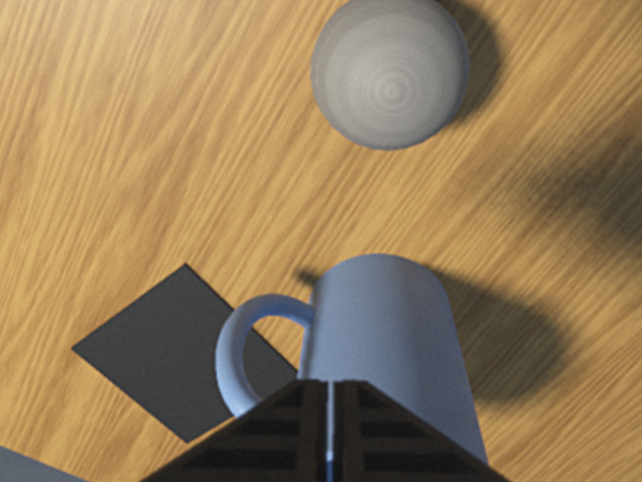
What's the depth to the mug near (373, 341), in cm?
20.8
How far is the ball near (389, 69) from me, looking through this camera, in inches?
6.4
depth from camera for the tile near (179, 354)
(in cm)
30.0
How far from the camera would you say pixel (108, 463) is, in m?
0.352
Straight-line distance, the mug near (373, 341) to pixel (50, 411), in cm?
22.9
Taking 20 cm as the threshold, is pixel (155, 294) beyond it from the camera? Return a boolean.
true
